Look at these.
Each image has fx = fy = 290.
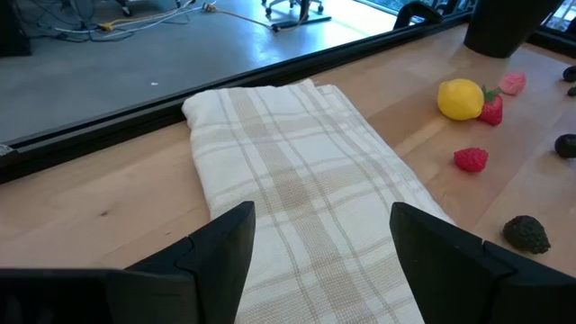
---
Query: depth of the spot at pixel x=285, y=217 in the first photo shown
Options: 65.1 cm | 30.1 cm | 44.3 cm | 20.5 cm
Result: 20.5 cm
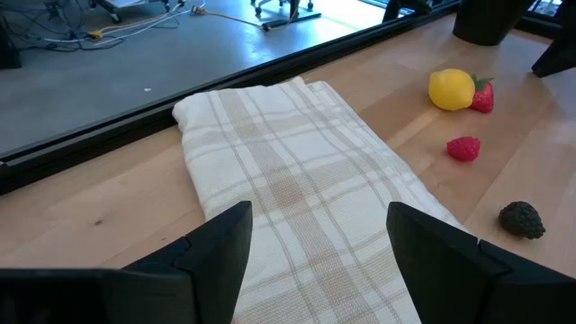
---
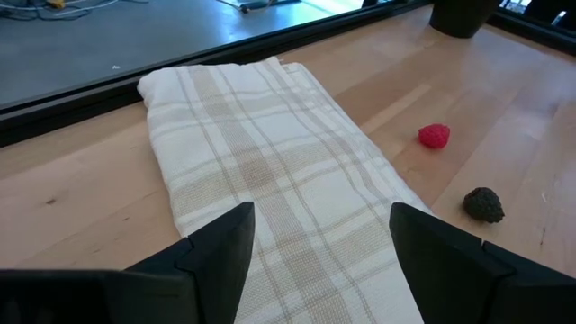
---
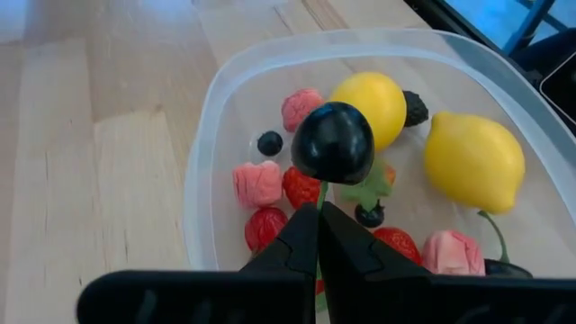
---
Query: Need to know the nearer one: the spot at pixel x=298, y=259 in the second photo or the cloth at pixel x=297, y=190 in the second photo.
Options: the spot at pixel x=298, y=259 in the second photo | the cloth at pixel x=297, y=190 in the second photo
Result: the spot at pixel x=298, y=259 in the second photo
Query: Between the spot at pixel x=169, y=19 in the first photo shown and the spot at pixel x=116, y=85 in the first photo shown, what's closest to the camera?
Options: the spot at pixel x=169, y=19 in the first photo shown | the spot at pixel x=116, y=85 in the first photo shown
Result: the spot at pixel x=116, y=85 in the first photo shown
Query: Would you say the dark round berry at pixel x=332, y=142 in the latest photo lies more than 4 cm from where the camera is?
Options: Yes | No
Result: Yes
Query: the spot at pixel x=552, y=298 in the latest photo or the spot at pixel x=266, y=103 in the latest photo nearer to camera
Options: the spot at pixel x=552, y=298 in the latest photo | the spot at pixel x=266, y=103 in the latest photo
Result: the spot at pixel x=552, y=298 in the latest photo
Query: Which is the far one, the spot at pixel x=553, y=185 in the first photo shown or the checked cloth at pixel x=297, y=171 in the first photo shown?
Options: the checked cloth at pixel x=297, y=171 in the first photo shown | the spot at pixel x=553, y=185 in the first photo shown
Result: the spot at pixel x=553, y=185 in the first photo shown
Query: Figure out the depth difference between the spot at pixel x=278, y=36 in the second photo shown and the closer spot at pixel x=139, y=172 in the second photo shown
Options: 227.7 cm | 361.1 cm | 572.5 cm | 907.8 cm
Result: 227.7 cm
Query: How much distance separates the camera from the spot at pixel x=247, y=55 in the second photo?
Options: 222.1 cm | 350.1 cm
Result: 222.1 cm
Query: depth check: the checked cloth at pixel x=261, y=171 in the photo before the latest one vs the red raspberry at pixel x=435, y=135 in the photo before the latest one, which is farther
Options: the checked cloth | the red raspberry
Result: the red raspberry
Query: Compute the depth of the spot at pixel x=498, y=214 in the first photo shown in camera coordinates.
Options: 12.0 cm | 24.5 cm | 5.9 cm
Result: 24.5 cm
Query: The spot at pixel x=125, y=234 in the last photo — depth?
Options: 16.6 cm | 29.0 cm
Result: 16.6 cm
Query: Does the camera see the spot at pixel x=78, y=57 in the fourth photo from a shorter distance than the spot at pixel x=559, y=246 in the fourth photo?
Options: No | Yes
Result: No
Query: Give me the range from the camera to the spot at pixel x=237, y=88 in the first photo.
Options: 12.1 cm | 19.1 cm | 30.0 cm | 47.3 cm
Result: 30.0 cm
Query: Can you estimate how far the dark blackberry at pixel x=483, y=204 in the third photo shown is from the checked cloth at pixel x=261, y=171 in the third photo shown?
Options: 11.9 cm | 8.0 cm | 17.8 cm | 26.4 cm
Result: 17.8 cm
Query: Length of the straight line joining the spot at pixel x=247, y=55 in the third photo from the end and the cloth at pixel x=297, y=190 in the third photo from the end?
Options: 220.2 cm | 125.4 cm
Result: 220.2 cm
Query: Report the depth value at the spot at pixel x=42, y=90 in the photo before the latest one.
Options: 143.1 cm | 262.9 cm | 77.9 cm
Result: 143.1 cm
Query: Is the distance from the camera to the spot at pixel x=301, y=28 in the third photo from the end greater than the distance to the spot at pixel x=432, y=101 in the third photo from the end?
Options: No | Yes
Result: Yes
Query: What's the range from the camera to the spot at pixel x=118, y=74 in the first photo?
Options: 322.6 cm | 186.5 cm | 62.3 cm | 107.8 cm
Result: 186.5 cm
